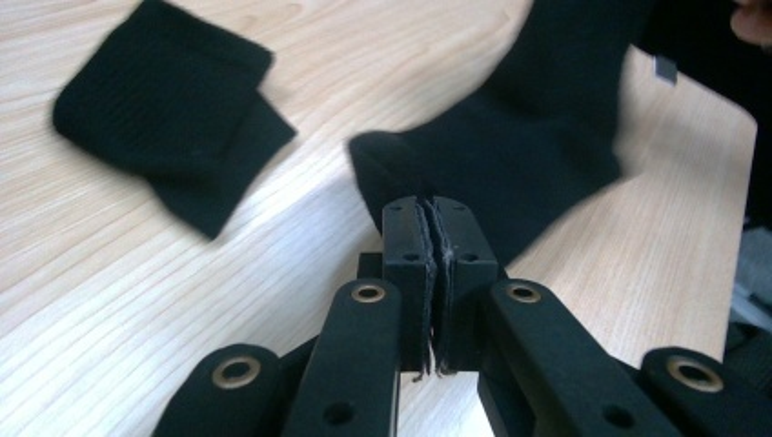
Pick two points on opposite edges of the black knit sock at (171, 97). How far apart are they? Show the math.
True span ≈ 9.2 cm
Edges: (100, 47), (264, 163)
Span in pixels = √((264 − 100)² + (163 − 47)²) = 201 px
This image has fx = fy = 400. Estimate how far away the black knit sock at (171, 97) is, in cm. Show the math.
Depth = focal length × true span ÷ span in pixels = 400 × 9.2 ÷ 201 = 18.3 cm
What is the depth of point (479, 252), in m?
0.082
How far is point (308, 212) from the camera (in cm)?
19.3
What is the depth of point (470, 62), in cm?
31.5
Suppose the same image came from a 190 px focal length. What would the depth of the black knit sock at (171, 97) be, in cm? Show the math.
Depth = focal length × true span ÷ span in pixels = 190 × 9.2 ÷ 201 = 8.7 cm
